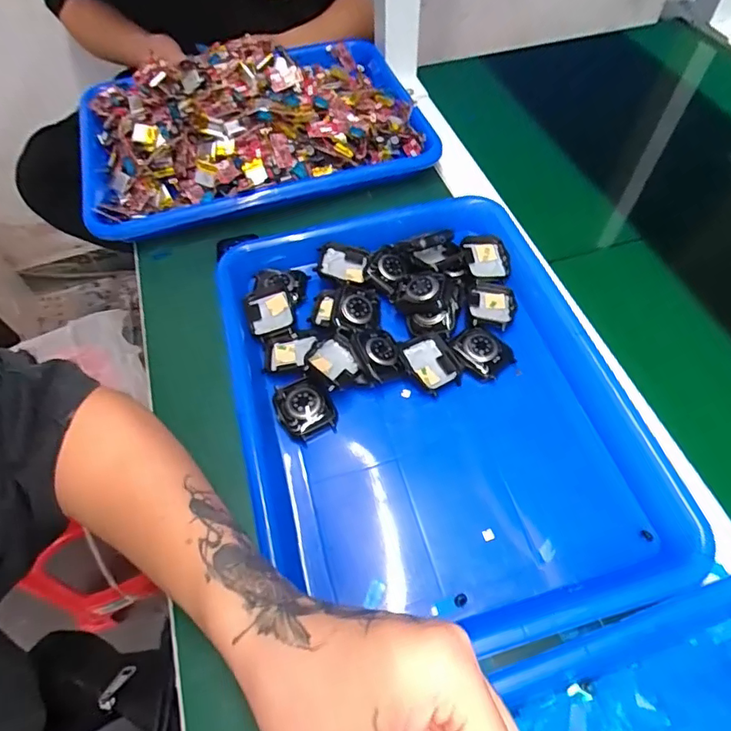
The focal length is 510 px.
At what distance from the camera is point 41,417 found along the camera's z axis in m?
0.29

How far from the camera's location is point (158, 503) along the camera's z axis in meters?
0.26

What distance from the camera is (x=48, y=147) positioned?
0.82 m

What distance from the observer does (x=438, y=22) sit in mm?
1080

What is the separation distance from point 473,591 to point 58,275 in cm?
143.7

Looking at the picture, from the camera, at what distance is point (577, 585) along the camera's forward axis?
291mm

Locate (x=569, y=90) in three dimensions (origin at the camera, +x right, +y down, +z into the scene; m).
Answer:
(0.295, -0.397, 0.730)

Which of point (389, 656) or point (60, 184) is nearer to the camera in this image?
point (389, 656)

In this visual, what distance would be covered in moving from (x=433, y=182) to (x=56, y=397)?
0.38 metres

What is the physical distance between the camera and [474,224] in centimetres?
44.3

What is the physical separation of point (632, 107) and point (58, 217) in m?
0.89

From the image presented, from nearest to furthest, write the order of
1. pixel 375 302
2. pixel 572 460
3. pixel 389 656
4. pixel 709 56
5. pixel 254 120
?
pixel 389 656 < pixel 572 460 < pixel 375 302 < pixel 254 120 < pixel 709 56

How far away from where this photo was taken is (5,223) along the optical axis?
3.991ft

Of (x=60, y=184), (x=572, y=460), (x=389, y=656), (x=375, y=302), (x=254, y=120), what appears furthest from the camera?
(x=60, y=184)

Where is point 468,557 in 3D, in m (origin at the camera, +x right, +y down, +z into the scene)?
(0.062, 0.116, 0.307)

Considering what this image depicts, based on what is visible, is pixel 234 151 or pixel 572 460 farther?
pixel 234 151

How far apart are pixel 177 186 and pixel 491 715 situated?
0.47 meters

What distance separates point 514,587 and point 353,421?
0.475 ft

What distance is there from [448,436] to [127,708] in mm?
305

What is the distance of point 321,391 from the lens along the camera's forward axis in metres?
0.36

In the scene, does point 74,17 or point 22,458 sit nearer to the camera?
point 22,458

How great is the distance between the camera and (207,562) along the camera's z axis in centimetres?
22.7

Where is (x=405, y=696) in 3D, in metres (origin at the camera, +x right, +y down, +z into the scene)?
(0.014, 0.115, 0.177)
